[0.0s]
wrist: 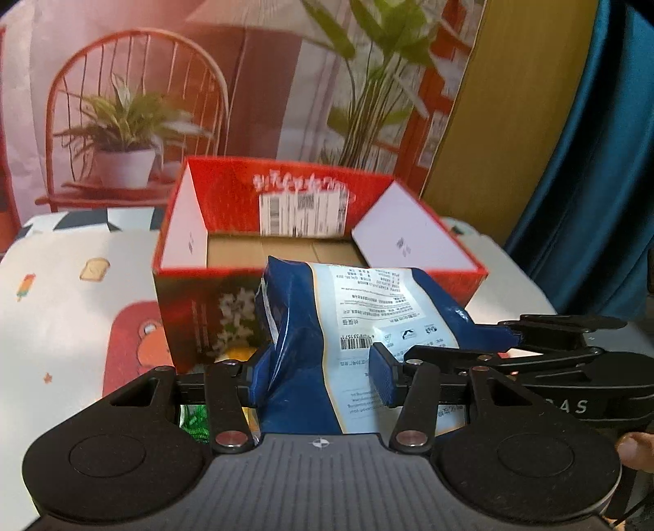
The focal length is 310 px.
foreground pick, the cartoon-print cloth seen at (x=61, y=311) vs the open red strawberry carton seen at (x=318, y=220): The cartoon-print cloth
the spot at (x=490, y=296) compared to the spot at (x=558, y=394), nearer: The spot at (x=558, y=394)
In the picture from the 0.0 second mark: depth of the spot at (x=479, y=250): 60.1 cm
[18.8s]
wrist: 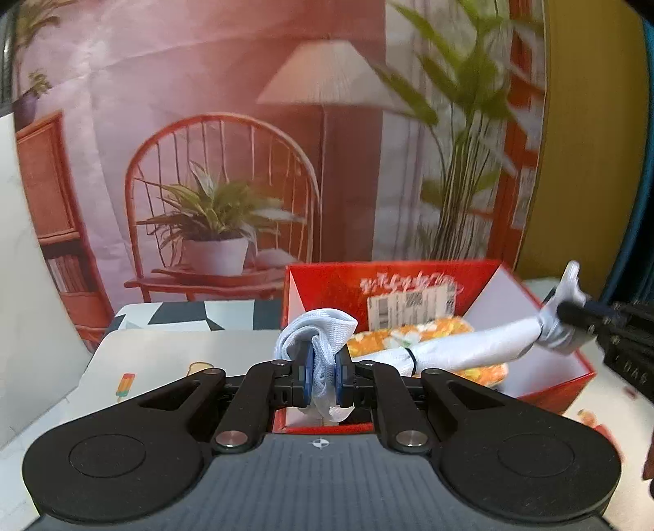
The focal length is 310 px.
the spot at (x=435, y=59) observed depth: 43.0 cm
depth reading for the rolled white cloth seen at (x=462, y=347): 18.3 cm
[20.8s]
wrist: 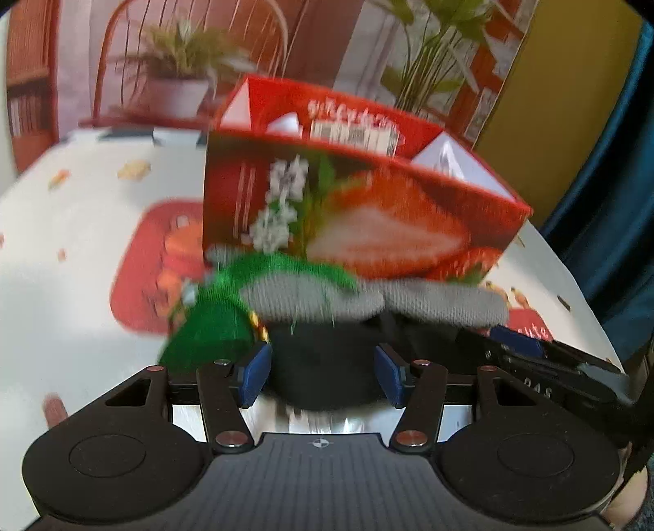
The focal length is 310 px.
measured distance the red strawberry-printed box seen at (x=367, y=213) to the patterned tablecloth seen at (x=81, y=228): 28.3 cm
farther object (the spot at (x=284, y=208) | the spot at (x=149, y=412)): The spot at (x=284, y=208)
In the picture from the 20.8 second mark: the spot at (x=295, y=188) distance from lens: 21.5 cm
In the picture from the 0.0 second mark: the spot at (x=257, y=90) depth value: 49.8 cm
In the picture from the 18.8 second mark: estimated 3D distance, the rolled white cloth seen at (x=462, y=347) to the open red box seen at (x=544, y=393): 10.7 cm
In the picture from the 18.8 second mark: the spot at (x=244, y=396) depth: 7.9 cm
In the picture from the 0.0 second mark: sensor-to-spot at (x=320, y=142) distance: 61.0 cm
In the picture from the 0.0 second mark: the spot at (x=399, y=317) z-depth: 17.7 cm
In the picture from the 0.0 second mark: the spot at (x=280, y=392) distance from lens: 13.4 cm
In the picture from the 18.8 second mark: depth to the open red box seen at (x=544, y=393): 19.2 cm
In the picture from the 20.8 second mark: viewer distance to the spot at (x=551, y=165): 57.6 cm
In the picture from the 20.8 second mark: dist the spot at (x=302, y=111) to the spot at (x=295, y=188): 22.0 cm
